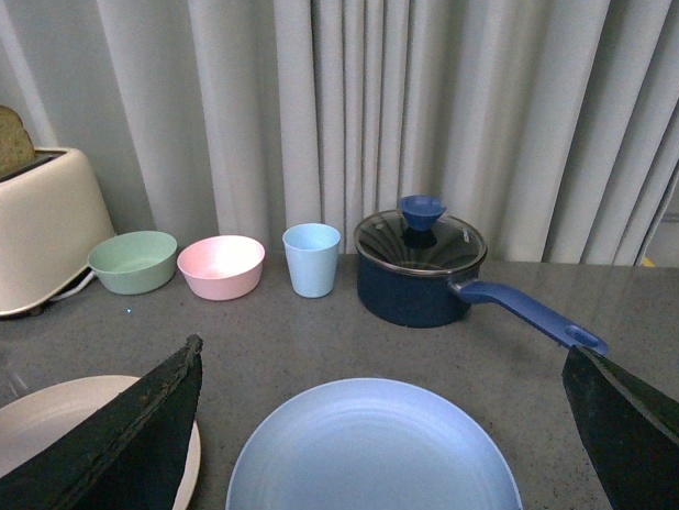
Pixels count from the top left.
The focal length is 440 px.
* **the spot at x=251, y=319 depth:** 55.4 centimetres
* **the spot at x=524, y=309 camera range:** 42.0 centimetres
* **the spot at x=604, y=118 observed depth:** 56.1 centimetres
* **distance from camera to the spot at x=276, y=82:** 58.4 centimetres
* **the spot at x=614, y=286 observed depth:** 62.6 centimetres
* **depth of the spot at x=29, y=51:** 56.6 centimetres
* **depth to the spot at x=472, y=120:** 59.0 centimetres
